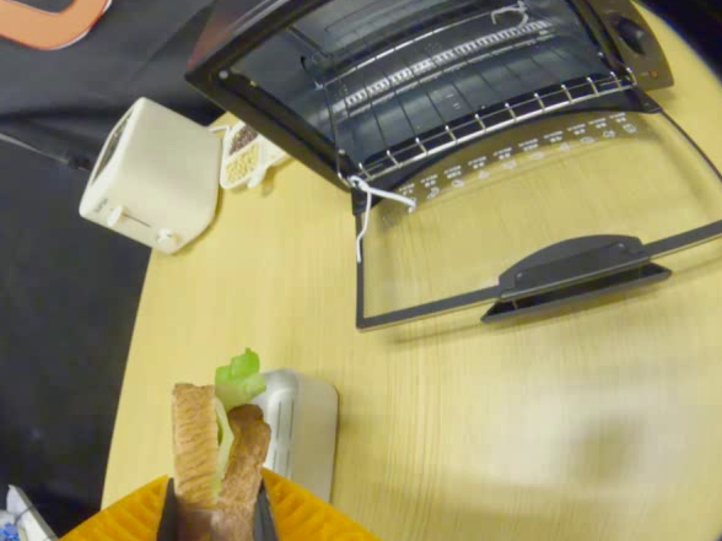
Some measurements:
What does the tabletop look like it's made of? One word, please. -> Wood
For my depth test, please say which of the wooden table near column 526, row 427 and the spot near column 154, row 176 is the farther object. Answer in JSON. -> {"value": "spot near column 154, row 176"}
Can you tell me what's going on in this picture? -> A gripper with orange fingers holds a sandwich above a light wooden table, where a black toaster oven stands with its door open near some white items.
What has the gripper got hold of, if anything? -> A sandwich with lettuce
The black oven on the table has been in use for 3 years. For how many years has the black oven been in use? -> The black oven has been in use for 3 years.
